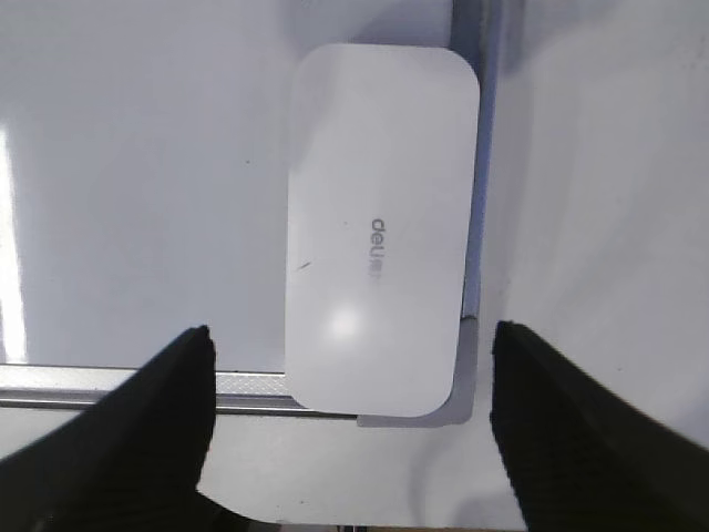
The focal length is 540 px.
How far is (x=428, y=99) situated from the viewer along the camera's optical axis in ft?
0.572

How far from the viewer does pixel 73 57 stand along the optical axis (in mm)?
199

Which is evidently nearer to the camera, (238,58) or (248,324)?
(238,58)

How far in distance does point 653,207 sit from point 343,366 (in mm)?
140

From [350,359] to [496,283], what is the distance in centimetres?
7.6

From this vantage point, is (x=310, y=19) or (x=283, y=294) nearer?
(x=310, y=19)

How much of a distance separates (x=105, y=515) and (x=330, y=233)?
118mm

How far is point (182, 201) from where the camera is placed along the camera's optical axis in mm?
211

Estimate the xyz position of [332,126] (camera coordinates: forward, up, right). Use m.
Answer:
(0.176, 0.038, -0.008)

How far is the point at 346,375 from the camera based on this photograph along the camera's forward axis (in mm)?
195

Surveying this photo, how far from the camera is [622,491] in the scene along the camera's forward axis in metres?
0.068

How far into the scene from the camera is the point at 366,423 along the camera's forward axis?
223 mm

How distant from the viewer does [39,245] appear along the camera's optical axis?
0.215 m

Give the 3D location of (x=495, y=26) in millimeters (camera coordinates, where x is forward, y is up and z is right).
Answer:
(202, 81, 51)

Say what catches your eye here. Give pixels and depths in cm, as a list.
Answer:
- eraser [379, 227]: 17.9 cm

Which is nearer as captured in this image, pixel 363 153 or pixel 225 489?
pixel 363 153

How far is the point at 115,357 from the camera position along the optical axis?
0.225m
